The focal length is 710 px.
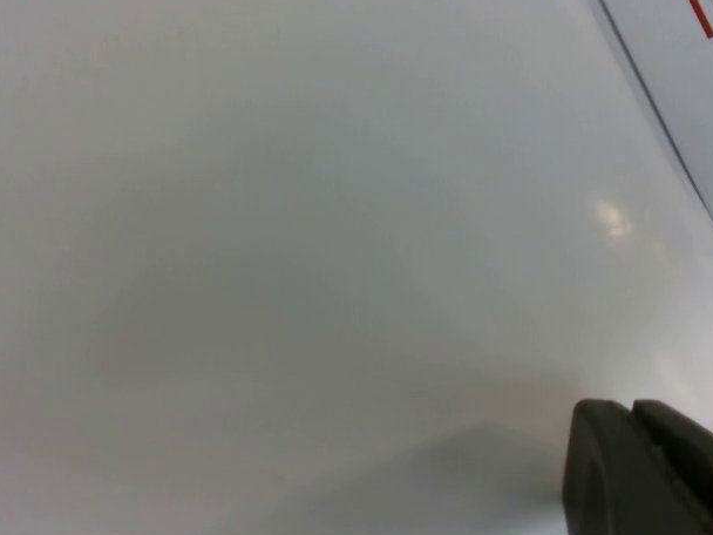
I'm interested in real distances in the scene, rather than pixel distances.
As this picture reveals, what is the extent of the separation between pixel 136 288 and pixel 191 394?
0.068 ft

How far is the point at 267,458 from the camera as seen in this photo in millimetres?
121

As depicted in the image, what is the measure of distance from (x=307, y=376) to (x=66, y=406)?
0.041 meters

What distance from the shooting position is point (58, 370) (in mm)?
119

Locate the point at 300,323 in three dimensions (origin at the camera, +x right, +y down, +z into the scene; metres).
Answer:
(-0.010, 0.010, 0.123)

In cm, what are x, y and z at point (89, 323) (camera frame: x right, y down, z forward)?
(-4.5, 1.0, 12.1)

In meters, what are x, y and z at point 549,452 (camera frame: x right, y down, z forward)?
(0.035, 0.033, 0.129)

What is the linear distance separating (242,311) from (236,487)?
0.030 m

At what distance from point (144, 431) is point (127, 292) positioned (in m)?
0.024

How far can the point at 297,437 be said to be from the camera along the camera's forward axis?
0.121 m

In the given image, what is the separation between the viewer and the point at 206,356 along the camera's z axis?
121 mm

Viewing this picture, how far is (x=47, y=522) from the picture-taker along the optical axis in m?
0.116

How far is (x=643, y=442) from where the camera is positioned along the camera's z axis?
0.311 ft

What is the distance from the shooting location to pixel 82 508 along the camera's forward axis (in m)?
0.117

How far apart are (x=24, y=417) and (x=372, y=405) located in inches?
2.29

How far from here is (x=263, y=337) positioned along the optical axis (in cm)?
12.2

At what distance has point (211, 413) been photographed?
121mm

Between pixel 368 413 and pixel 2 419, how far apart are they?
0.199ft
